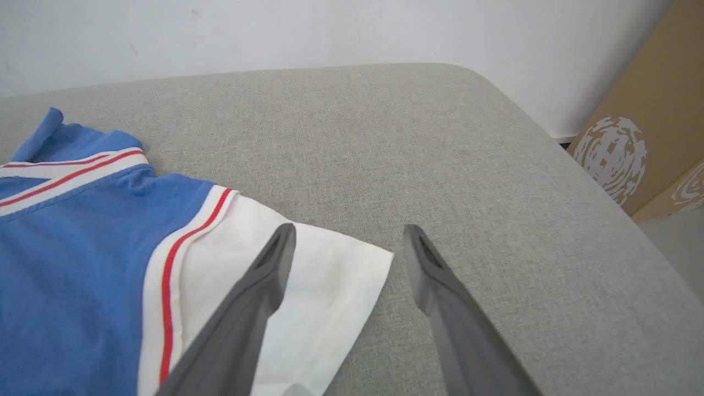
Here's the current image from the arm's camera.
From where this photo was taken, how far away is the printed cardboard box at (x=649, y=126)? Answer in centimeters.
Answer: 51.5 cm.
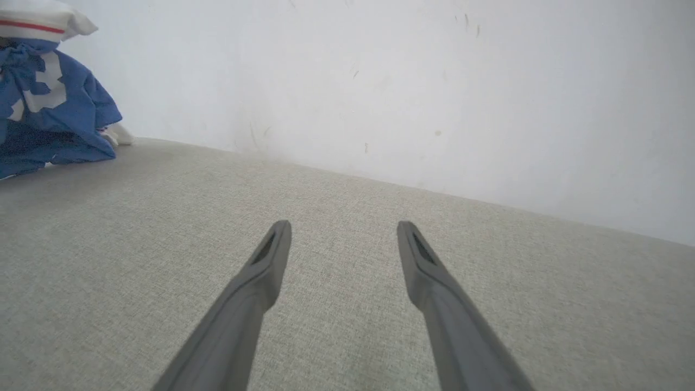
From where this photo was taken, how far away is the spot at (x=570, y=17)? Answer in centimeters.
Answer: 31.4 cm.
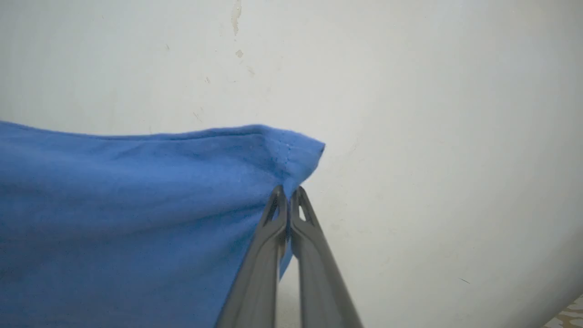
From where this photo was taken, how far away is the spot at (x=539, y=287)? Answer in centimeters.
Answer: 47.3 cm.
